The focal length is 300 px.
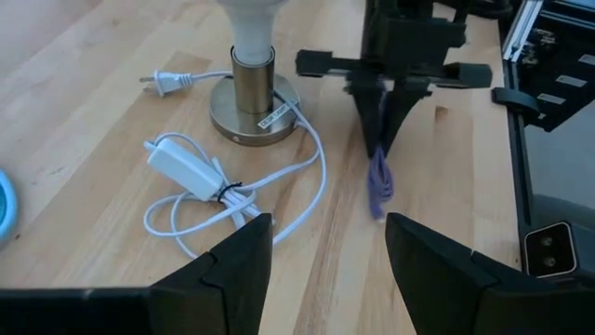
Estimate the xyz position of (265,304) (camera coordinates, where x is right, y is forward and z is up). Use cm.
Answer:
(-2.7, 23.6, -10.5)

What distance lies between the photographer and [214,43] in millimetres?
391

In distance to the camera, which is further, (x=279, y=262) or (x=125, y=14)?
(x=125, y=14)

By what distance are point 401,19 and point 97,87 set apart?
322 millimetres

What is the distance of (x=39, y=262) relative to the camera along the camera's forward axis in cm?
23.5

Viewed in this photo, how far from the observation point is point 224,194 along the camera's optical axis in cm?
25.7

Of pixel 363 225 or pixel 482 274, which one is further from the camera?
pixel 363 225

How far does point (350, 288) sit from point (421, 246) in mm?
186

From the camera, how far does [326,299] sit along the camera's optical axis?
9.52 inches

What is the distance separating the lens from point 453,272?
67 millimetres

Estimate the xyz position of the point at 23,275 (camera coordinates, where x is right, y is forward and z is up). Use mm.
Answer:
(-212, 229, -81)

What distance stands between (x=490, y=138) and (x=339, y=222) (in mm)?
219

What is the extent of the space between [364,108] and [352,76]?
0.034 metres

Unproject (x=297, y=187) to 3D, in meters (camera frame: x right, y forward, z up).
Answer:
(-0.002, 0.293, -0.016)

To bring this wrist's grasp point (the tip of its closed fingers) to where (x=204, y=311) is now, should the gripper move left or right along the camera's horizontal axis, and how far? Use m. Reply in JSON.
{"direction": "left", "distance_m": 0.026}

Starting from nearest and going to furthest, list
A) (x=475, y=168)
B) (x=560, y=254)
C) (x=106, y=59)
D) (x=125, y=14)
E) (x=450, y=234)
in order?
(x=560, y=254) < (x=450, y=234) < (x=475, y=168) < (x=106, y=59) < (x=125, y=14)

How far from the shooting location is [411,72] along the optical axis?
0.854ft

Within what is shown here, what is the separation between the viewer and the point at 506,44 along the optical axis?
1.446 ft

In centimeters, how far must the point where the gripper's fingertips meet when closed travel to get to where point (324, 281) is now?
15.8

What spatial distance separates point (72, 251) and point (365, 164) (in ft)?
0.895

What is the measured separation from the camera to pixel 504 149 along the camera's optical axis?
1.129ft

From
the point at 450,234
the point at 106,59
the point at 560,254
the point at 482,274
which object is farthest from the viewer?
the point at 106,59

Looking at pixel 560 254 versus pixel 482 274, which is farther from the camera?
pixel 560 254

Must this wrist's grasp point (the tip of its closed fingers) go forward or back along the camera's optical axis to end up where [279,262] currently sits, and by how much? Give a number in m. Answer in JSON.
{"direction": "forward", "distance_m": 0.144}

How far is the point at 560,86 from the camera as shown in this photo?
0.542m

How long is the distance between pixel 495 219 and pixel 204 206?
0.922 ft

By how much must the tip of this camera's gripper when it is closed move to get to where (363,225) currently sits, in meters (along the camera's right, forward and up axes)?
(0.048, 0.169, -0.032)
